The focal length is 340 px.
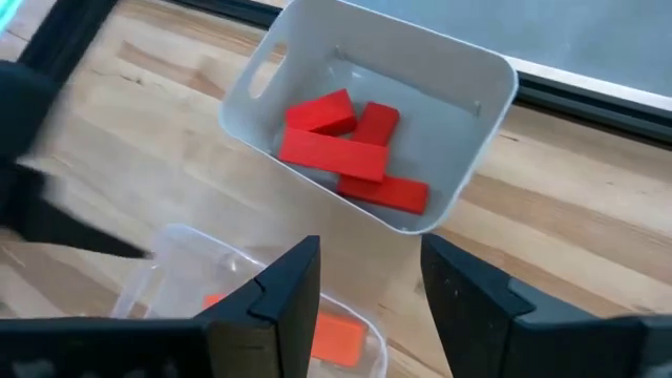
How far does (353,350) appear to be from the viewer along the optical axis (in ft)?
0.837

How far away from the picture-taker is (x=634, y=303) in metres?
0.248

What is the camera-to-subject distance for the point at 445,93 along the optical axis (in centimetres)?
31.3

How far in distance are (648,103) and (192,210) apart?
42.5cm

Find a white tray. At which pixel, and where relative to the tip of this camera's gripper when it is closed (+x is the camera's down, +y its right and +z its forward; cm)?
[494,72], offset (-10.5, 10.1, 14.0)

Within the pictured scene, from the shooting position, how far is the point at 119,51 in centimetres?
45.1

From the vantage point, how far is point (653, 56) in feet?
0.939

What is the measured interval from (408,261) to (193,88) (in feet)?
1.035

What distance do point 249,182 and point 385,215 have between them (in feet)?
0.476

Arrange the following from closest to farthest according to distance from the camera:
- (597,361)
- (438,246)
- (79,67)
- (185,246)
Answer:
(597,361)
(438,246)
(185,246)
(79,67)

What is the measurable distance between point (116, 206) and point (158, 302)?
127 mm

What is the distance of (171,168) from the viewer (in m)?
0.379

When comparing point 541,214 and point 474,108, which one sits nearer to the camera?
point 541,214

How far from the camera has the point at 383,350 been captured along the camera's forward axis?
0.279m

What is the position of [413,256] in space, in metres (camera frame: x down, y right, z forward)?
(0.057, 0.061, 0.293)

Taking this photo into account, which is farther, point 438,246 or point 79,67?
point 79,67

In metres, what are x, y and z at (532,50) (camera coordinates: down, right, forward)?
(-0.130, 0.177, 0.314)

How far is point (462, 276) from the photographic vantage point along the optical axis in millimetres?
76
